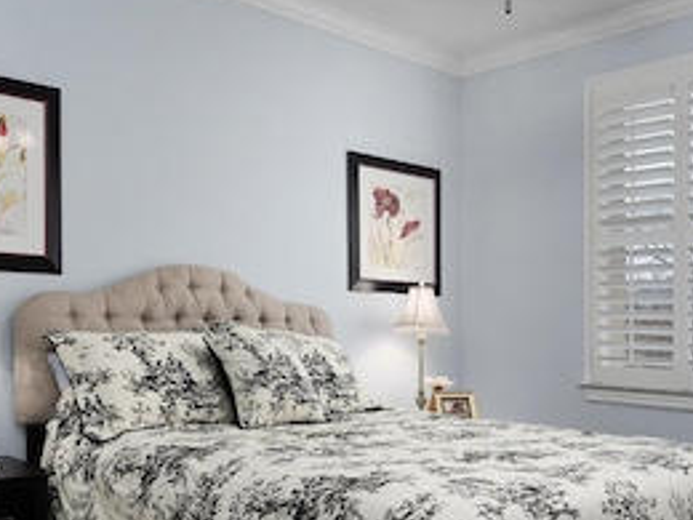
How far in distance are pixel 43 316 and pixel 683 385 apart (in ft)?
9.96

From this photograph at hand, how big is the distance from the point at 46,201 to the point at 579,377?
2901 mm

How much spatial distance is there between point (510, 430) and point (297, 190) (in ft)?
6.19

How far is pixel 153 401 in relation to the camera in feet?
9.78

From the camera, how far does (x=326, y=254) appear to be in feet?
14.6

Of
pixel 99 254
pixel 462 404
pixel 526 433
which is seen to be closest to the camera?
pixel 526 433

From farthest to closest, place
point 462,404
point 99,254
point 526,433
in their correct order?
point 462,404
point 99,254
point 526,433

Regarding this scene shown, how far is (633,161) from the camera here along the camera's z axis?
4.45m

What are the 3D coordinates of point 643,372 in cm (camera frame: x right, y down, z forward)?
(153, 59, 429)

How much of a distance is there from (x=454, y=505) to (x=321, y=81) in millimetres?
3124

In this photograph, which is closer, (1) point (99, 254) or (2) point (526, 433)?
(2) point (526, 433)

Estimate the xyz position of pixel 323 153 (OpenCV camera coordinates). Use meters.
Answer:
(-0.12, -0.55, 4.49)

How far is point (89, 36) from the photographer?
3585 millimetres

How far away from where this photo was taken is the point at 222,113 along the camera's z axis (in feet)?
13.2

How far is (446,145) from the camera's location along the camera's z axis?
5.22m

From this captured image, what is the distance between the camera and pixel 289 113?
4333 mm

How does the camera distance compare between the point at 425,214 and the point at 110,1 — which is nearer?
the point at 110,1

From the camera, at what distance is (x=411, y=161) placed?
499 cm

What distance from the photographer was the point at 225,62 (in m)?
4.06

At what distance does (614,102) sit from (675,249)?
874 mm

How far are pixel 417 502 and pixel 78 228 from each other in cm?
221

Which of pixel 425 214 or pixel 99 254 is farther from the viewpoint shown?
pixel 425 214

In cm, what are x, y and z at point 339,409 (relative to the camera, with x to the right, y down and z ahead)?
(-3, 62, 337)
